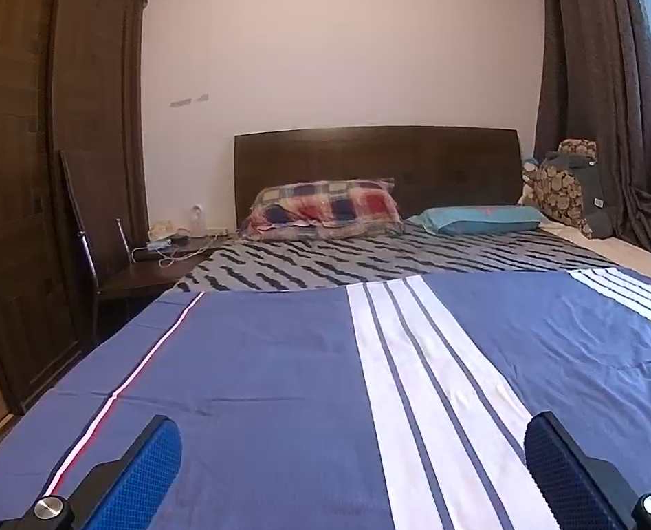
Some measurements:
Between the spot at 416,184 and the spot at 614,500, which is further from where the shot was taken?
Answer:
The spot at 416,184.
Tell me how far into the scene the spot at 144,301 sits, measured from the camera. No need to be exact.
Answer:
~64 inches.
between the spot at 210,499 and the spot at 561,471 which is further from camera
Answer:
The spot at 210,499.
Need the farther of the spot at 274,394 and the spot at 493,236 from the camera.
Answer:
The spot at 493,236.
